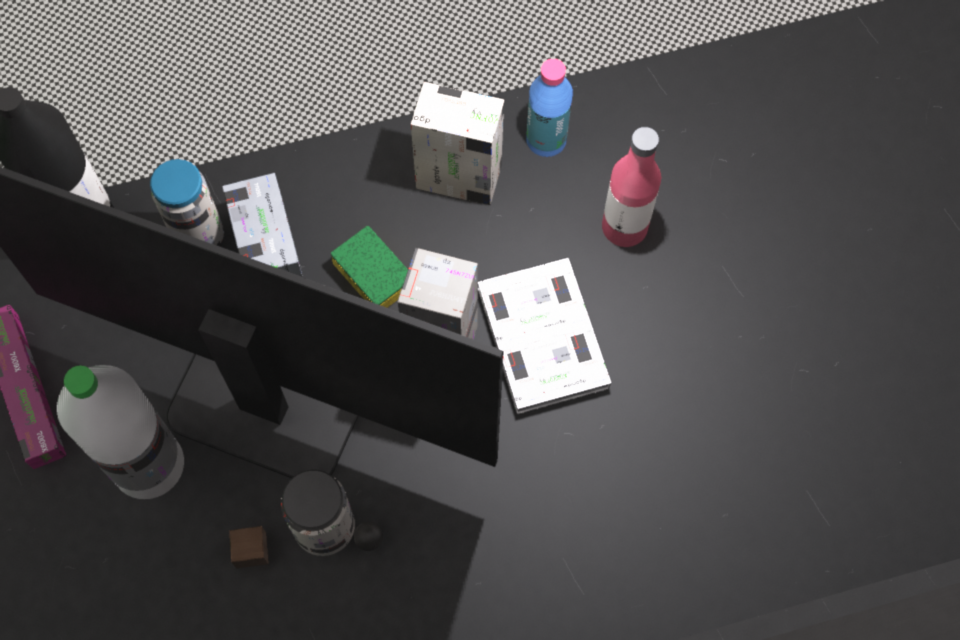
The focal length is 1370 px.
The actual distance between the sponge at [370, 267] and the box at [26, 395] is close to 1.5 ft.
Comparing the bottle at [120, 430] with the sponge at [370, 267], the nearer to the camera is the bottle.
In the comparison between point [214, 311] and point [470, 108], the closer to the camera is point [214, 311].
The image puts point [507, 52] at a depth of 9.6 ft.
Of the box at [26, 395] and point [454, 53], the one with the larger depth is point [454, 53].
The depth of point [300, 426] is 5.5 ft.
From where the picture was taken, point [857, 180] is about 5.9 ft away.
